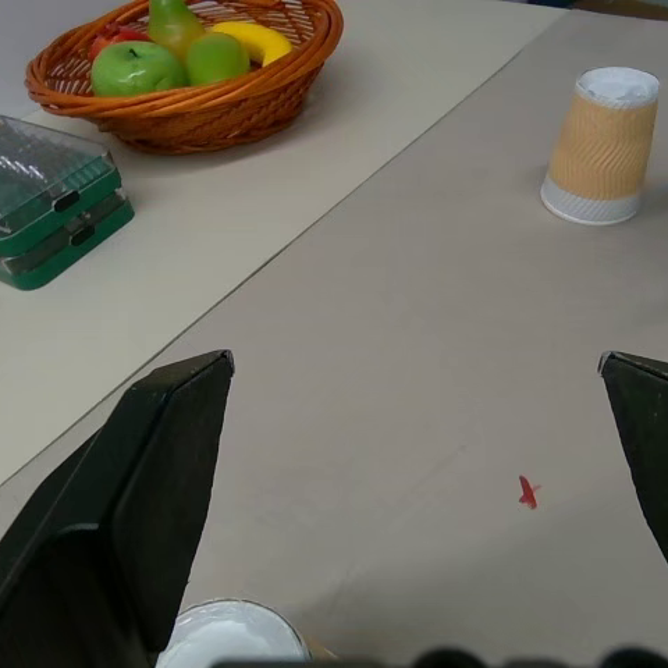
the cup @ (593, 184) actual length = 99 millimetres
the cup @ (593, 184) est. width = 56 millimetres
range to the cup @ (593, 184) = 355 millimetres
